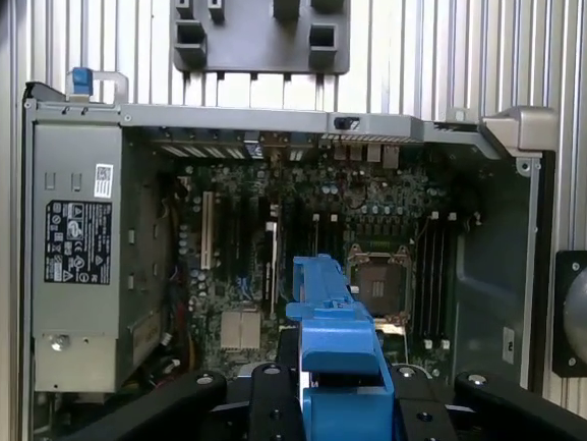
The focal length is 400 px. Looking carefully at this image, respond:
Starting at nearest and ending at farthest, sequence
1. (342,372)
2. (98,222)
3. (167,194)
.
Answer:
(342,372)
(98,222)
(167,194)

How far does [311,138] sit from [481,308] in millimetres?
250

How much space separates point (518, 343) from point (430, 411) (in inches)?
12.12

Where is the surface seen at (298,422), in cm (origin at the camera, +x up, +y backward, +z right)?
(-4.2, -8.2, 0.1)

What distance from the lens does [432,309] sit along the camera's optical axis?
1.516ft

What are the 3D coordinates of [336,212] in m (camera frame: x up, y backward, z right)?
(0.009, -0.450, 0.048)

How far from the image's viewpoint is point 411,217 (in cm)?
46.0

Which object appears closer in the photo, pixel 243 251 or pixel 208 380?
pixel 208 380

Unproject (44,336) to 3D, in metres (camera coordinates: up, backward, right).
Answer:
(-0.090, -0.307, -0.193)

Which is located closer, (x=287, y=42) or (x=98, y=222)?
(x=98, y=222)

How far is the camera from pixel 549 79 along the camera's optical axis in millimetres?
488

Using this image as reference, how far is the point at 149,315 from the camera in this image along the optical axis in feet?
1.241

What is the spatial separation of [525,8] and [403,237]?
323mm

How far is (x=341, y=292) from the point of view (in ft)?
0.493

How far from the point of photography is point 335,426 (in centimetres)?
9.3

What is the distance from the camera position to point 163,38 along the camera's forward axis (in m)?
0.469

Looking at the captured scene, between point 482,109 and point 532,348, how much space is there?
294 millimetres

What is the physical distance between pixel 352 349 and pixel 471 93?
0.474m

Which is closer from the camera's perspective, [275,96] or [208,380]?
[208,380]

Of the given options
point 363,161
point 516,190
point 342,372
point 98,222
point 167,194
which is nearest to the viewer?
point 342,372

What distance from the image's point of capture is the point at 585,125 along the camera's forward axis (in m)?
0.492

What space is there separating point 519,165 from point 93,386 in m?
0.380

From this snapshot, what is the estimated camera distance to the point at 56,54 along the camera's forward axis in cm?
46.5
